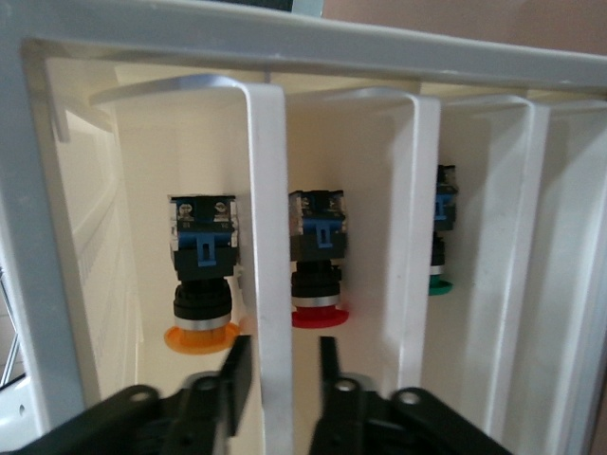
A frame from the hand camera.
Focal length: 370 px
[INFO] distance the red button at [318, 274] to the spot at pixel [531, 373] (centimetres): 16.8
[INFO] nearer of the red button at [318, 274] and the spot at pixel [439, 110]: spot at pixel [439, 110]
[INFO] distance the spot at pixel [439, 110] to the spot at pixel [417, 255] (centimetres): 6.0
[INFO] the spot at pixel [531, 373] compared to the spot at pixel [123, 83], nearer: spot at pixel [123, 83]
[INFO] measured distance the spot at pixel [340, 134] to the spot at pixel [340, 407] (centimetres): 13.8
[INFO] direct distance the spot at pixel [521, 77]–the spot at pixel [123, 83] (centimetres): 15.3
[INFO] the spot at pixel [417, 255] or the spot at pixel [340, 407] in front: spot at pixel [340, 407]
